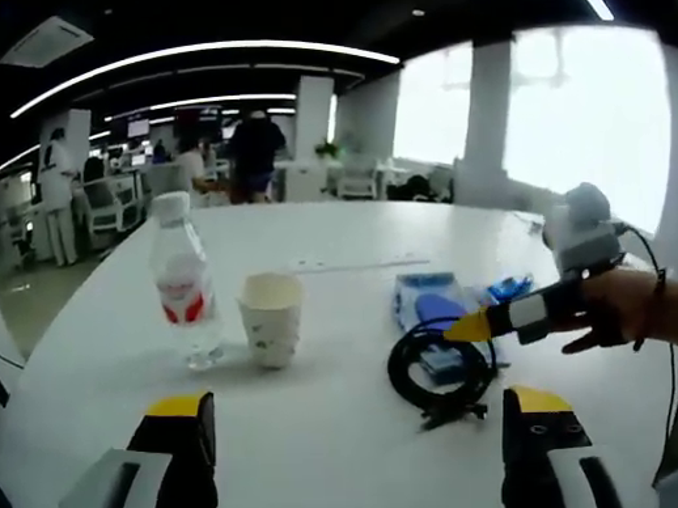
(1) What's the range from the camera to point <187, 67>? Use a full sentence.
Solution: The distance from the camera to point <187, 67> is 361.0 cm.
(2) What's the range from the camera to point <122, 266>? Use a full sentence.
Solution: The distance from the camera to point <122, 266> is 46.5 cm.
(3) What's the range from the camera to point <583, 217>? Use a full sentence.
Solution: The distance from the camera to point <583, 217> is 16.4 cm.
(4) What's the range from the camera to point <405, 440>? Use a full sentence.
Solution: The distance from the camera to point <405, 440> is 18.9 cm.
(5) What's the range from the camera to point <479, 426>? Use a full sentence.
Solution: The distance from the camera to point <479, 426> is 19.5 cm.
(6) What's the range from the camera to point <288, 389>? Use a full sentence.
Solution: The distance from the camera to point <288, 389> is 24.0 cm.
